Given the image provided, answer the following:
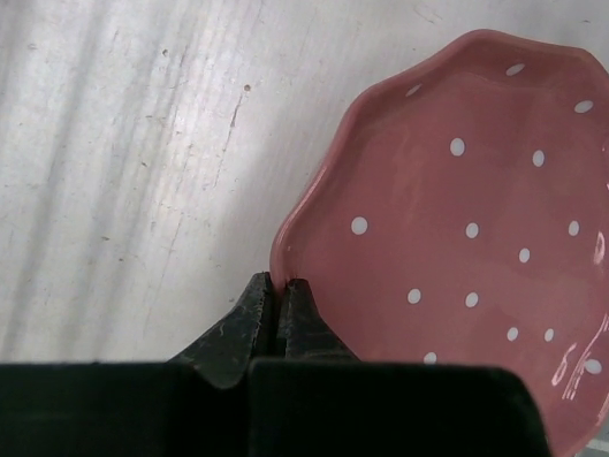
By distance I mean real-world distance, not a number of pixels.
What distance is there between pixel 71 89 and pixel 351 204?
11.8 centimetres

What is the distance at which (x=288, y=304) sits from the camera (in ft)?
0.373

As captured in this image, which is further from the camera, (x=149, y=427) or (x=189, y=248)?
(x=189, y=248)

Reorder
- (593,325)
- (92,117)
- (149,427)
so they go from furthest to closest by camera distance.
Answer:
(593,325) → (92,117) → (149,427)

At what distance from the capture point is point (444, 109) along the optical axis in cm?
17.1

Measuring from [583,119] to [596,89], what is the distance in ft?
0.047

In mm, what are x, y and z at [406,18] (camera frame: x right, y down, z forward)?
(43, -88, 190)

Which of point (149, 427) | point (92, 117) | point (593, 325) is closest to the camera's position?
point (149, 427)

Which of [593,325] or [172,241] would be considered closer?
[172,241]

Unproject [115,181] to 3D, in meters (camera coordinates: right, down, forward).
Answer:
(-0.076, -0.019, 0.182)

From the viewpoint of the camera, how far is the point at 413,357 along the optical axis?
0.182m

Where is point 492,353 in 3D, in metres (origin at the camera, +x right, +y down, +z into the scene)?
(0.084, 0.056, 0.201)

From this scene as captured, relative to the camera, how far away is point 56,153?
0.177 metres

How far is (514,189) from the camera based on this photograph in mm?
192

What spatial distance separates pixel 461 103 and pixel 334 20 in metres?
0.062

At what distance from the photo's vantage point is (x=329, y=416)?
0.103ft

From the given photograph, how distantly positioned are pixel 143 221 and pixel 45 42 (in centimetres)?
7.7

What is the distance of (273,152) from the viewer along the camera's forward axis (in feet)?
0.623

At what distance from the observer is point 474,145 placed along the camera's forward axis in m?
0.181

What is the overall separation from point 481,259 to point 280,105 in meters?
0.107

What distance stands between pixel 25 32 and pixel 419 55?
15.6cm

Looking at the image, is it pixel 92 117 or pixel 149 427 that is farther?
pixel 92 117

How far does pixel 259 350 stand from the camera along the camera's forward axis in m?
0.088
